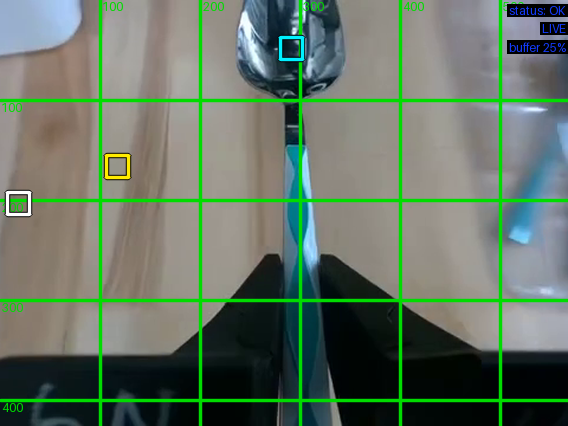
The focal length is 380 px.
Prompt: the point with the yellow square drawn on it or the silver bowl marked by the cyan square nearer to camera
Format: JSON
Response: {"answer": "silver bowl marked by the cyan square"}

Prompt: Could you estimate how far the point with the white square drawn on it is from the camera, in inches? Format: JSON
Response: {"answer_in": 8.1}

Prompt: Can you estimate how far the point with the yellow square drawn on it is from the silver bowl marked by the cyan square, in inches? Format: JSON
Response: {"answer_in": 5.4}

